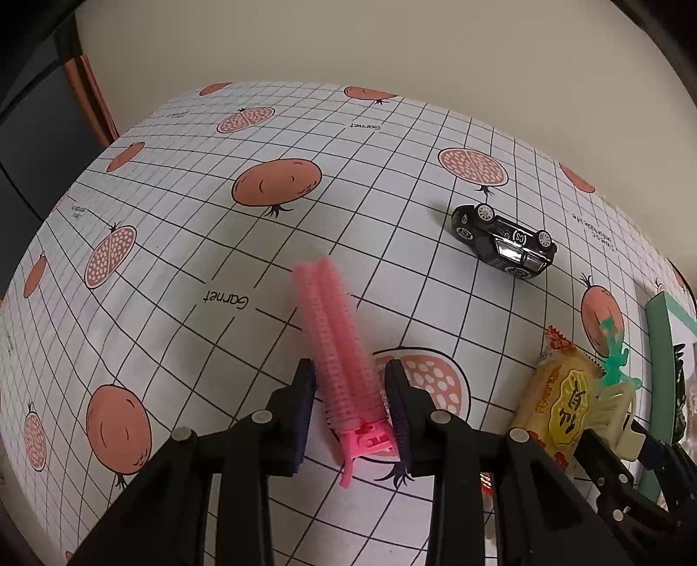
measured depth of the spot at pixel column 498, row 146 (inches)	9.0
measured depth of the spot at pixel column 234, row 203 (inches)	7.1
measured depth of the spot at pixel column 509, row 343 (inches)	5.3
